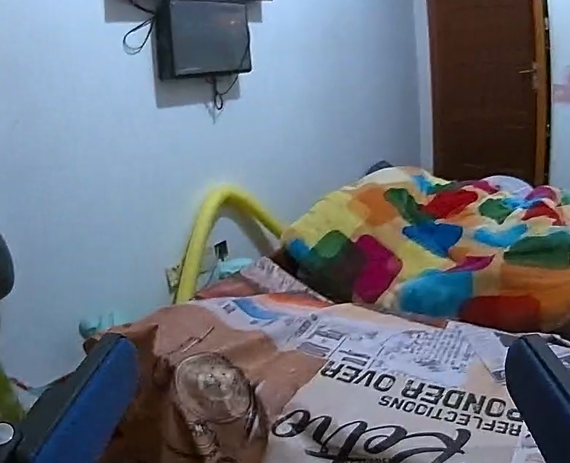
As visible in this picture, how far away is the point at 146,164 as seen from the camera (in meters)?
1.494

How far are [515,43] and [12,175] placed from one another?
2.939 meters

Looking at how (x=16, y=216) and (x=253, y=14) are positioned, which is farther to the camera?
(x=253, y=14)

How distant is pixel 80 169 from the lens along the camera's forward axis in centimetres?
130.3

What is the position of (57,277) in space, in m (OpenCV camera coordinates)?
(-0.728, 0.151, 1.291)

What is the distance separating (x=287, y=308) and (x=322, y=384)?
265 mm

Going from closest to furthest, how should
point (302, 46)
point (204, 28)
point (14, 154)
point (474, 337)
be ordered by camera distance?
point (474, 337), point (14, 154), point (204, 28), point (302, 46)

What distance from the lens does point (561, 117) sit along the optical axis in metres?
1.989

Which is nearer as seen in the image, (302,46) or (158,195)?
(158,195)

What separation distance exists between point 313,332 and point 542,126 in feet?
6.526

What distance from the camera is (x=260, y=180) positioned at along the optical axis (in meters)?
1.946

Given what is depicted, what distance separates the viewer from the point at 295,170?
2.114 meters

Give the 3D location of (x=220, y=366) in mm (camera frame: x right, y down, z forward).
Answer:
(-107, 219, 701)

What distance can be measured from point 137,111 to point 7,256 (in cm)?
66.6

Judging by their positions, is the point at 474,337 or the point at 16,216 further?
the point at 16,216

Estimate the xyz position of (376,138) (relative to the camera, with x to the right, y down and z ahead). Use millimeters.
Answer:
(568, -576, 2694)

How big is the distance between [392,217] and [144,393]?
2.479 feet

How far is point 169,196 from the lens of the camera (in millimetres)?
1596

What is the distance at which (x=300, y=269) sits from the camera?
1.200 metres

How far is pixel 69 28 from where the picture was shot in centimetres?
117.0

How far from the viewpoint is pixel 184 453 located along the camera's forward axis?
2.053 ft

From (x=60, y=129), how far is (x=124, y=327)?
740mm

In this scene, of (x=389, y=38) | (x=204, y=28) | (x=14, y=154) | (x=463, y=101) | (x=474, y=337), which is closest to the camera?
(x=474, y=337)
